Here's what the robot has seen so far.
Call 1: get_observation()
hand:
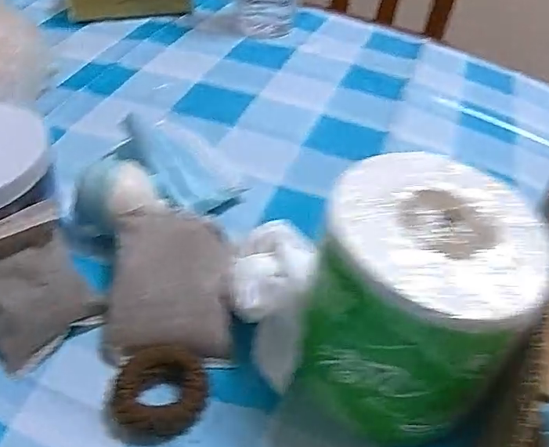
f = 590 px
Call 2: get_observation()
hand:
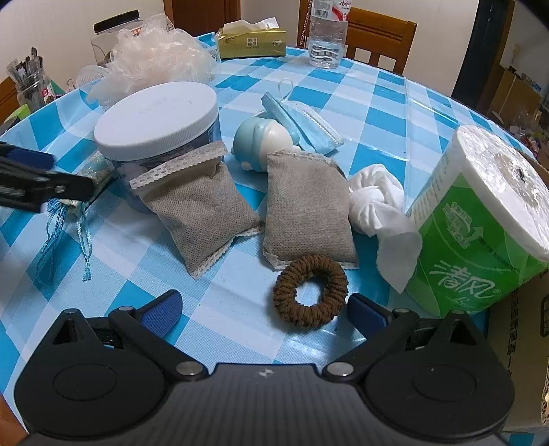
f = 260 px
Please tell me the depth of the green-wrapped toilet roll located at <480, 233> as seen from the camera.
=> I'd estimate 8.8 cm.
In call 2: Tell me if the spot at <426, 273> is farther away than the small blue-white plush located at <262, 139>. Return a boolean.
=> false
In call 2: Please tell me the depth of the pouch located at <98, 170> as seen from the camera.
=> I'd estimate 18.5 cm.
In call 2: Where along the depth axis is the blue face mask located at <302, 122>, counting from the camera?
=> The camera is 21.7 cm from the blue face mask located at <302, 122>.
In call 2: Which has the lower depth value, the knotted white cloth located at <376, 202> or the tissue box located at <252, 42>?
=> The closer one is the knotted white cloth.
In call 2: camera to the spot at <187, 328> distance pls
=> 14.1 cm or so.
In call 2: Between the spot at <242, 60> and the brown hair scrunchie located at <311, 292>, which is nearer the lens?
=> The brown hair scrunchie located at <311, 292> is nearer the lens.
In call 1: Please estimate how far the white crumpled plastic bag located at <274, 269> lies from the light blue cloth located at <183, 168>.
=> About 9.7 cm, straight-line.
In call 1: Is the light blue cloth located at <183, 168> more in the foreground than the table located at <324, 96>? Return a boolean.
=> true
